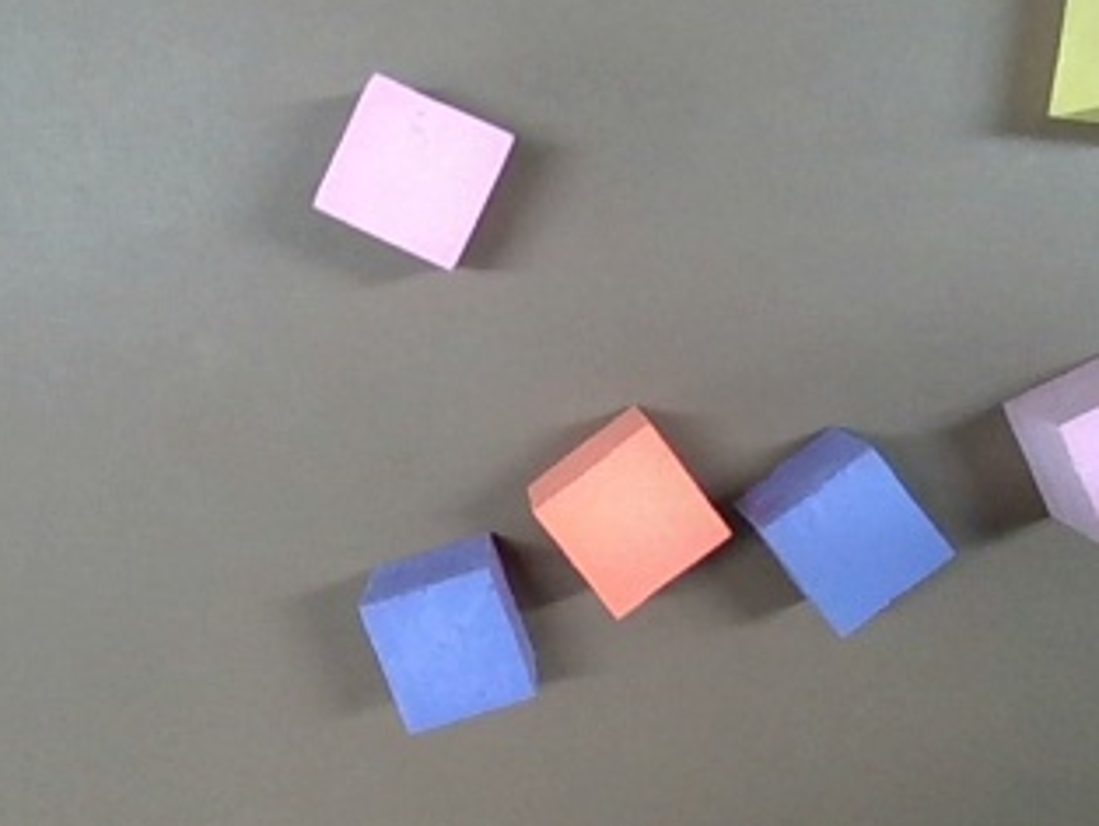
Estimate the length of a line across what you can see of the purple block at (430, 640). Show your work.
True size ~ 6.1 cm
Opposite edges: (379, 658), (515, 612)
Apparent size = sqrt((515 - 379)**2 + (658 - 612)**2) = 144 px
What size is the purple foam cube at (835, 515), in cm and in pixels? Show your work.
True size ~ 7.6 cm
Opposite edges: (792, 459), (898, 598)
Apparent size = sqrt((898 - 792)**2 + (598 - 459)**2) = 175 px
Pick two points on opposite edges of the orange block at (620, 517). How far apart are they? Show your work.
True size ~ 6.2 cm
Opposite edges: (568, 558), (684, 468)
Apparent size = sqrt((684 - 568)**2 + (558 - 468)**2) = 147 px
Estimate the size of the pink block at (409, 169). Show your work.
True size ~ 6.2 cm
Opposite edges: (344, 140), (484, 204)
Apparent size = sqrt((484 - 344)**2 + (204 - 140)**2) = 154 px
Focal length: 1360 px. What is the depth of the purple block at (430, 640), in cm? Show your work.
Distance from the camera = focal length * true size / apparent size = 1360 * 6.1 / 144 = 57.6 cm
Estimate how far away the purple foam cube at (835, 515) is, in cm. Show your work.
Distance from the camera = focal length * true size / apparent size = 1360 * 7.6 / 175 = 59.1 cm
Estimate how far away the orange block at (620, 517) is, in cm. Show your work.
Distance from the camera = focal length * true size / apparent size = 1360 * 6.2 / 147 = 57.4 cm
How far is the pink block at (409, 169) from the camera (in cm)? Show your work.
Distance from the camera = focal length * true size / apparent size = 1360 * 6.2 / 154 = 54.8 cm
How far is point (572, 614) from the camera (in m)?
0.640
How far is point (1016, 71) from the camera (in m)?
0.599
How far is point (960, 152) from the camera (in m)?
0.605
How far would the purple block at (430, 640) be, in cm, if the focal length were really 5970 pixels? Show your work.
Distance from the camera = focal length * true size / apparent size = 5970 * 6.1 / 144 = 252.9 cm
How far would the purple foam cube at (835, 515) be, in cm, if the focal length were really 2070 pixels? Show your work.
Distance from the camera = focal length * true size / apparent size = 2070 * 7.6 / 175 = 89.9 cm
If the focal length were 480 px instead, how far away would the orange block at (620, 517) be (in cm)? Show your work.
Distance from the camera = focal length * true size / apparent size = 480 * 6.2 / 147 = 20.2 cm
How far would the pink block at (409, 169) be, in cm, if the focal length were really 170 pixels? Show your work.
Distance from the camera = focal length * true size / apparent size = 170 * 6.2 / 154 = 6.8 cm
